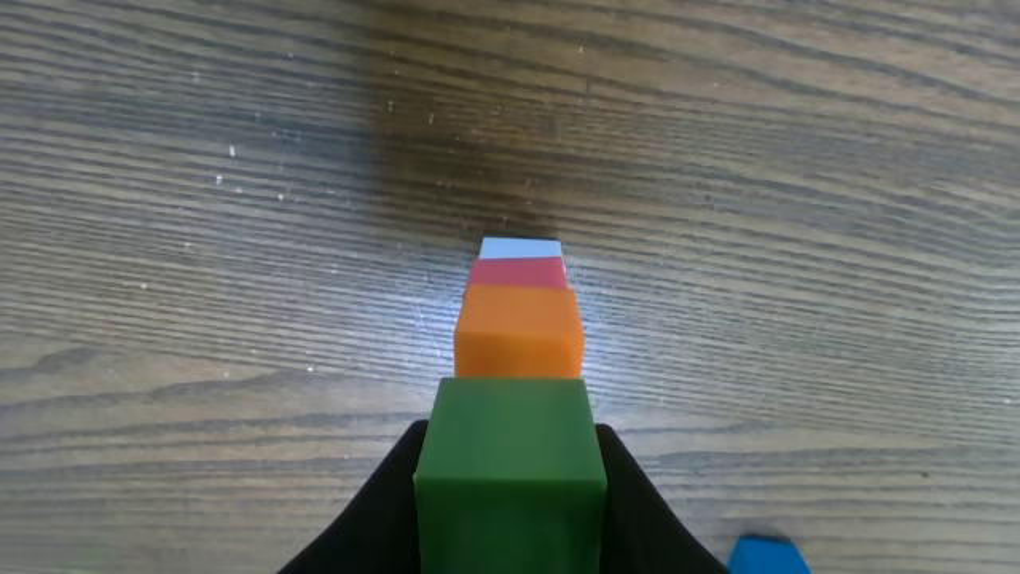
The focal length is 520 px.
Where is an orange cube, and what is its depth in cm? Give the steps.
Pixel: (518, 340)
Endpoints: (456, 330), (582, 330)
Apparent size = 582 - 456 = 126 px
Actual size ~ 2.9 cm
Distance = focal length * actual size / apparent size = 520 * 2.9 / 126 = 12.0 cm
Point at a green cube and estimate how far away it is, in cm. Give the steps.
Pixel: (512, 472)
Endpoints: (416, 475), (604, 475)
Apparent size = 604 - 416 = 188 px
Actual size ~ 2.8 cm
Distance = focal length * actual size / apparent size = 520 * 2.8 / 188 = 7.7 cm
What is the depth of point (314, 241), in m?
0.177
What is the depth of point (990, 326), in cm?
18.3
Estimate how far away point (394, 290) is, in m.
0.183
